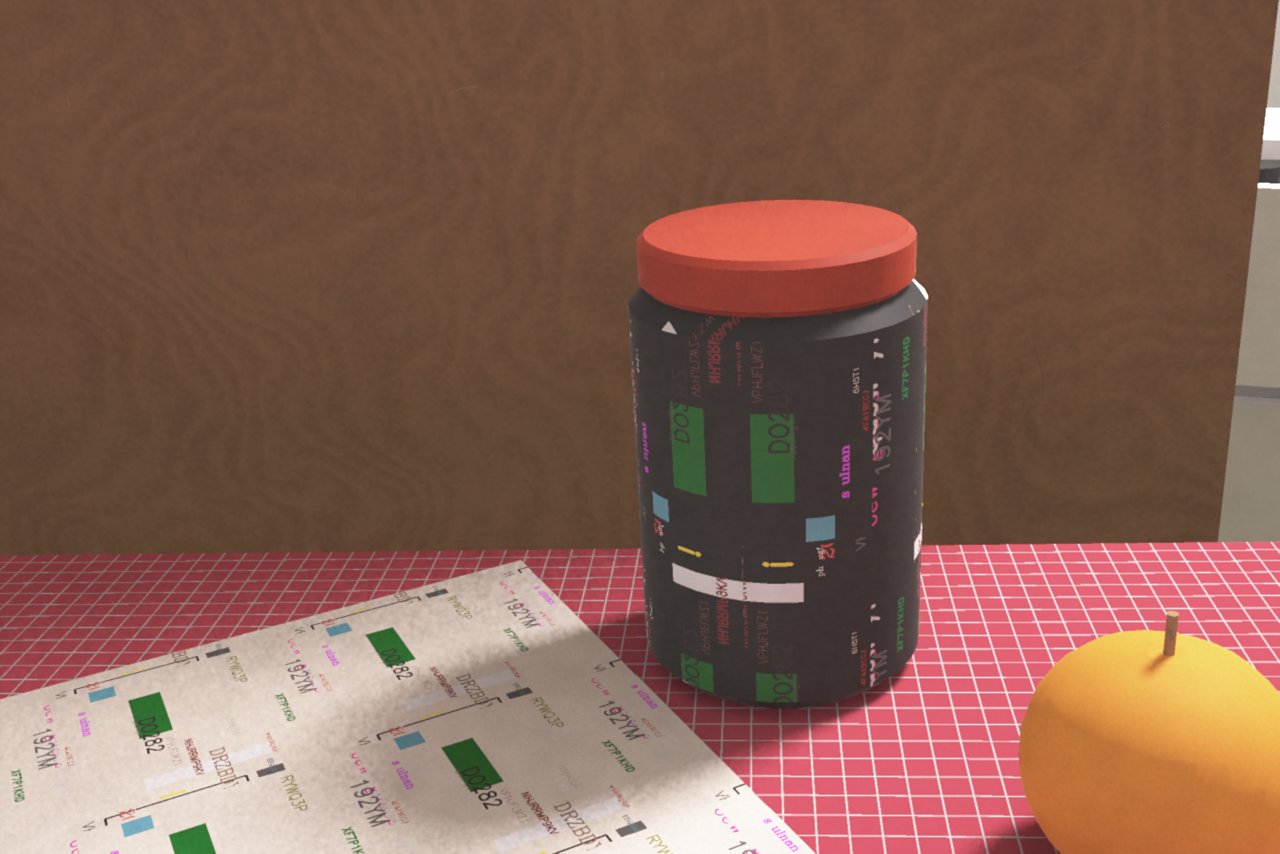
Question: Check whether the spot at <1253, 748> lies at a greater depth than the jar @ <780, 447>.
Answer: no

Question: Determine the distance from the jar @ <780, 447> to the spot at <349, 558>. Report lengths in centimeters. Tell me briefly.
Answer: That's roughly 20.7 centimeters.

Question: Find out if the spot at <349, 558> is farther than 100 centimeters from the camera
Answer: no

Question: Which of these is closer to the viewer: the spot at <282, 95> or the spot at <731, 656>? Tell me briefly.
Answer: The nearer one is the spot at <731, 656>.

